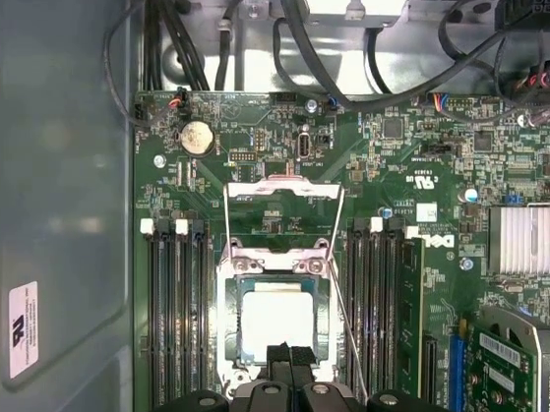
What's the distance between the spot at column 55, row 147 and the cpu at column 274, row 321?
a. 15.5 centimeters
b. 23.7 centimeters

a

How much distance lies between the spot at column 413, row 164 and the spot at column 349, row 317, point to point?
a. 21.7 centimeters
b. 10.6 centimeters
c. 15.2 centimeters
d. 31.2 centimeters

b

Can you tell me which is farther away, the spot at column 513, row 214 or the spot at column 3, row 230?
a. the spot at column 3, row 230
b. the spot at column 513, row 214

b

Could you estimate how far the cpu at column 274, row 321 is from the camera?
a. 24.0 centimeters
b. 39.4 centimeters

a

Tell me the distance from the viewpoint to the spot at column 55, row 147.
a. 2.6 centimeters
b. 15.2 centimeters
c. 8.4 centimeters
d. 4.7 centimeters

b

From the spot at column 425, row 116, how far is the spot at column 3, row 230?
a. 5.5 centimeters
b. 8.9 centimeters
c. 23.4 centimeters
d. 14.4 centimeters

c

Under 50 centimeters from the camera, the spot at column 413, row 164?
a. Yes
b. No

a

